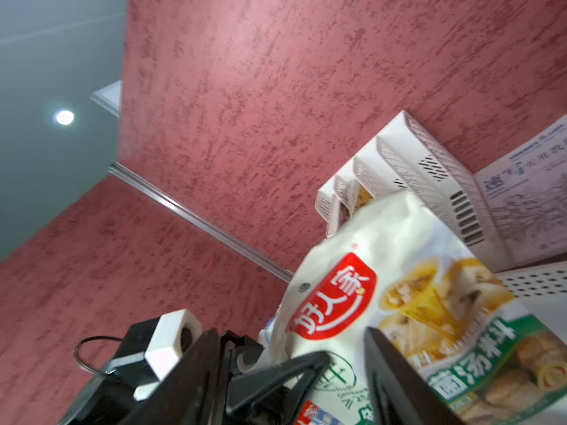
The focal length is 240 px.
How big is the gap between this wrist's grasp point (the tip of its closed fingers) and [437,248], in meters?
0.11

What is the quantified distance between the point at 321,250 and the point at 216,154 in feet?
2.30

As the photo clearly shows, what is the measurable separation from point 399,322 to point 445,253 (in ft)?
0.18

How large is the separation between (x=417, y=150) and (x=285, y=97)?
0.36m

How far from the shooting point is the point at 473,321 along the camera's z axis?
6.10 inches

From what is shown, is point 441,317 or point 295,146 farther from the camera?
point 295,146

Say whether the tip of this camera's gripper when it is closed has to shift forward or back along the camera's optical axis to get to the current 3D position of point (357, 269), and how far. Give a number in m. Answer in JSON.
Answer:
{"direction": "forward", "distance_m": 0.061}

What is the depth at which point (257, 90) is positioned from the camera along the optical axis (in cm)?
60.8

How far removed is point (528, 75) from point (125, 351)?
734mm

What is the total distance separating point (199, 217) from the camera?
103.1 centimetres

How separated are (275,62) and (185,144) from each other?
0.40 m

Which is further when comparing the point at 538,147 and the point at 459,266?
the point at 538,147

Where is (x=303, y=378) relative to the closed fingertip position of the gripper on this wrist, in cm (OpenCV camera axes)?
(1.4, 7.3, 9.4)

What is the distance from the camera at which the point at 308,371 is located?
18.6cm

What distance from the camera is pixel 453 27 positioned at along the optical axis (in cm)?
43.7

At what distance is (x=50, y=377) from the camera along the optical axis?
24.92 inches

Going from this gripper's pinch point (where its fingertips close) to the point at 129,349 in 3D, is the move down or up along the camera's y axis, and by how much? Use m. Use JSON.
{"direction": "down", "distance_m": 0.035}

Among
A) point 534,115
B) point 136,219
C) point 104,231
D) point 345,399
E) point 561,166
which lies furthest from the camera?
point 136,219

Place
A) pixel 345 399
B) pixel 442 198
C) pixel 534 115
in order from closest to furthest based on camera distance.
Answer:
1. pixel 345 399
2. pixel 534 115
3. pixel 442 198

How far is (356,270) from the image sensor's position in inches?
6.21

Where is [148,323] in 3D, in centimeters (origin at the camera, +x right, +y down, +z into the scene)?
(-9.7, 7.4, 17.6)

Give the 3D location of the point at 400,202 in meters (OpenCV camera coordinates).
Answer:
(0.072, -0.006, 0.145)

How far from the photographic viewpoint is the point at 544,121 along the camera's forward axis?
493 millimetres

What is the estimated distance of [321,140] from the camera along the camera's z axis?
65.8cm

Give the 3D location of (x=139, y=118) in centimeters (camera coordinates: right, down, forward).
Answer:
(-46.1, -28.0, 76.7)

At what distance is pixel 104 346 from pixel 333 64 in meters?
0.94

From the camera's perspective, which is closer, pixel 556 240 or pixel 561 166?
pixel 556 240
